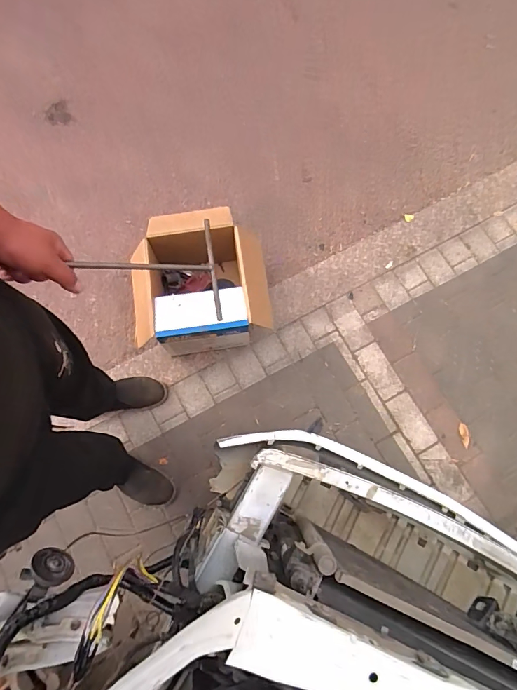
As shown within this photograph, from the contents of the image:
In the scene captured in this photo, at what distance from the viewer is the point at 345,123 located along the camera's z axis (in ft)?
5.334

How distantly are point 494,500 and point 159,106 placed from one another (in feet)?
6.143

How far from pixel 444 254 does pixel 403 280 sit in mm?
195

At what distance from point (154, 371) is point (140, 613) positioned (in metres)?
0.711

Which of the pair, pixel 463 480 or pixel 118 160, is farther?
pixel 118 160

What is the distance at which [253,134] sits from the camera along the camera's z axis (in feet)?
5.245

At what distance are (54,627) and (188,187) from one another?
4.410 feet

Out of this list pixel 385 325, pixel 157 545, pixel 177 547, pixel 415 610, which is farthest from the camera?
pixel 385 325

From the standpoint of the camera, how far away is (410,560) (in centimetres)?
110.0

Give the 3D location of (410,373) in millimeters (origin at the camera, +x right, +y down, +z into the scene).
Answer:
(523, 97, 1389)

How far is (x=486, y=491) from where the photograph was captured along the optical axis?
1.286m

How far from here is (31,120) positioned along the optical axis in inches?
62.86

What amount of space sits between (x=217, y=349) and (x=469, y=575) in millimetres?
977

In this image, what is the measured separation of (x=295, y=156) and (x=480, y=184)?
0.726 m

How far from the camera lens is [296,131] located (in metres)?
1.618

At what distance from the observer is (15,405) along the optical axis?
16.70 inches

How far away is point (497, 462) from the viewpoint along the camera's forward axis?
4.293ft

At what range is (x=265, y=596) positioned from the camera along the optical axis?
561 mm

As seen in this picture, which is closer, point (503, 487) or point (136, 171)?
point (503, 487)

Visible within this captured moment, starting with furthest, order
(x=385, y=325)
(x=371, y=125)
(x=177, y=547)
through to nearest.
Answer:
1. (x=371, y=125)
2. (x=385, y=325)
3. (x=177, y=547)

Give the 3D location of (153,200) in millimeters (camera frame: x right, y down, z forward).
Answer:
(-394, -538, 1512)

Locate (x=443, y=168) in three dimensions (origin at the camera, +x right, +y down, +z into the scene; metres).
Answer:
(0.722, -0.687, 1.577)

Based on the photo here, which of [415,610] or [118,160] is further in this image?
[118,160]
